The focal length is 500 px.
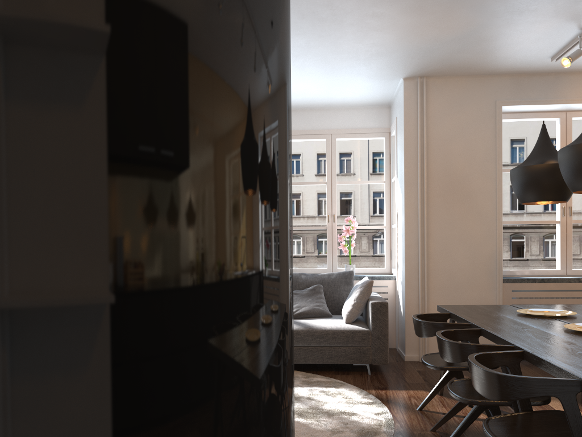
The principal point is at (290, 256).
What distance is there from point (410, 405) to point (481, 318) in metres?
0.88

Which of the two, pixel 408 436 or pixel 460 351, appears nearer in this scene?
pixel 460 351

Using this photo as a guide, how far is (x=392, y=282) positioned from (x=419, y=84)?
82.4 inches

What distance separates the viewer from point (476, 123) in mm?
4908

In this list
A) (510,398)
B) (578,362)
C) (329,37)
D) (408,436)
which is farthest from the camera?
(329,37)

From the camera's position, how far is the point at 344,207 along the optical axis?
5941 centimetres

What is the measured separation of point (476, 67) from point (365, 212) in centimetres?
5453

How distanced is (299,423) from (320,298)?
2042 millimetres

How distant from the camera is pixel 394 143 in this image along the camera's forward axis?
48.8 feet

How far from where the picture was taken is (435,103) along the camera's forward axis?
194 inches

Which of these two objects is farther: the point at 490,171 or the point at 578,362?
the point at 490,171

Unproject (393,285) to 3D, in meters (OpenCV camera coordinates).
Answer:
(1.15, 0.33, 5.61)

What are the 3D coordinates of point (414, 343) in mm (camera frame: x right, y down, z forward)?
(1221, 868, 4987)

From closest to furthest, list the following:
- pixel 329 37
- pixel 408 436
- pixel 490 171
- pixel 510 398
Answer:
1. pixel 510 398
2. pixel 408 436
3. pixel 329 37
4. pixel 490 171

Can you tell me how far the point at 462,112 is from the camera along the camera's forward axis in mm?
4916

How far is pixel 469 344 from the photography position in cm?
239

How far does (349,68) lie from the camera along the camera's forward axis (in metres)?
4.66

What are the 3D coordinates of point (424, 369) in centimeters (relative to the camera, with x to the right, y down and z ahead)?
(123, 104, 464)

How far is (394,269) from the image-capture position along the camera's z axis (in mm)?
5691

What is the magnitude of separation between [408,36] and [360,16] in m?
0.55

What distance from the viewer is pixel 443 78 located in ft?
16.1

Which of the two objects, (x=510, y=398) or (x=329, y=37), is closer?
(x=510, y=398)

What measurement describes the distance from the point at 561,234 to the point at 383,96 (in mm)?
2347
